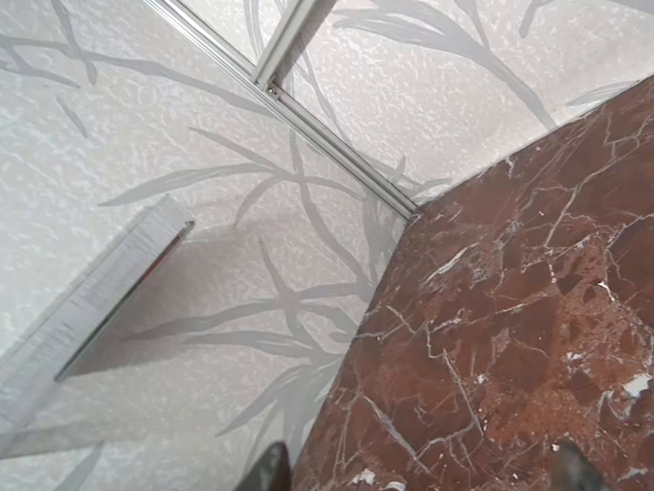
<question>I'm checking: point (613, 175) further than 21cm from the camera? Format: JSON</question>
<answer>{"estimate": true}</answer>
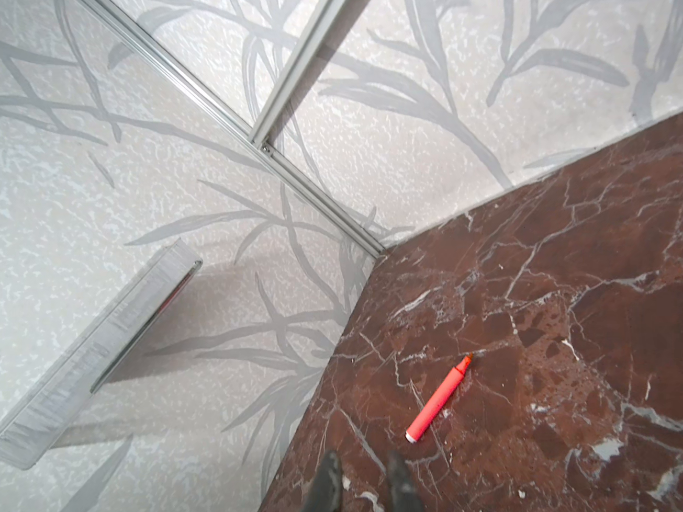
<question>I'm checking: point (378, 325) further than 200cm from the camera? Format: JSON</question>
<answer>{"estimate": false}</answer>
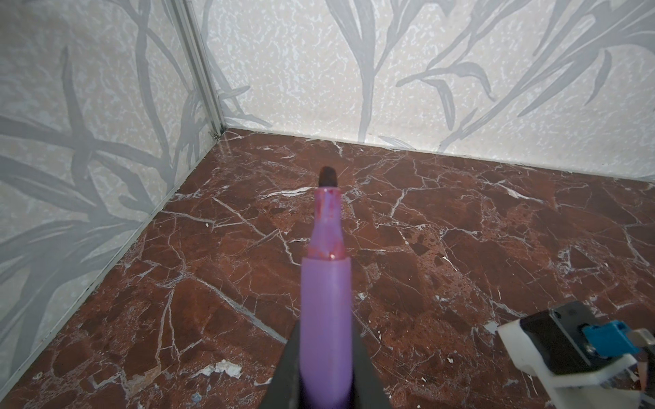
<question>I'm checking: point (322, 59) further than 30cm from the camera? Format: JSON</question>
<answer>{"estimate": true}</answer>
